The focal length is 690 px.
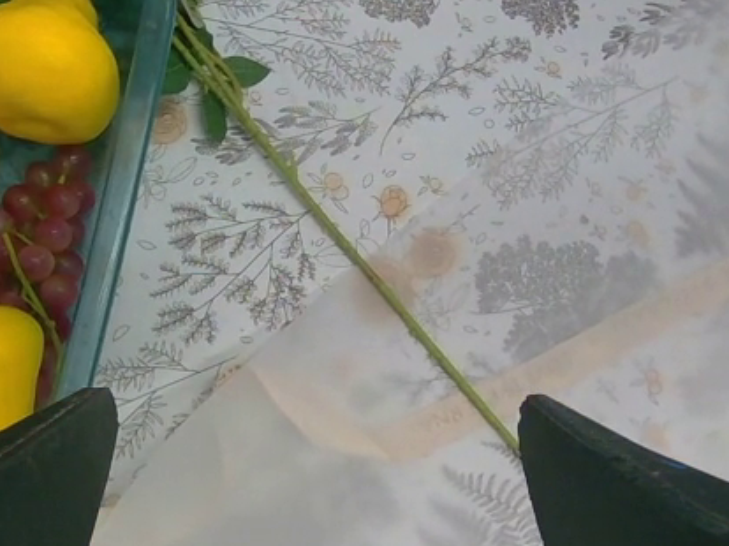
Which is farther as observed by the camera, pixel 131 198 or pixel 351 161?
pixel 351 161

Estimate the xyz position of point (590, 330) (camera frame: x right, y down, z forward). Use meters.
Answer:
(0.142, 0.037, 0.444)

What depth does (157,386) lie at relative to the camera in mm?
370

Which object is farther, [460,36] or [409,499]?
[460,36]

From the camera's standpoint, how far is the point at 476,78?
45.2 cm

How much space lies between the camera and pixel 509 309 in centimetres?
43.2

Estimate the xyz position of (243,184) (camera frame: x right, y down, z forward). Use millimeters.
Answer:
(-70, -51, 402)

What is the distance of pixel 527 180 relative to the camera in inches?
17.70

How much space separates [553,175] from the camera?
45.5cm

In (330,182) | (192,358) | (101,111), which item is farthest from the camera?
(330,182)

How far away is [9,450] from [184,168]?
310mm

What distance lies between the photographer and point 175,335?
0.378 meters

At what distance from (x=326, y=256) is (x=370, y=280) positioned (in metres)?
0.030

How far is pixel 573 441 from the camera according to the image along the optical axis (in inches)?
4.66

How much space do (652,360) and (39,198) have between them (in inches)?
14.90

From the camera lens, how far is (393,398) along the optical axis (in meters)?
0.403

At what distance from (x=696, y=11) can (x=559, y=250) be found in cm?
20.7
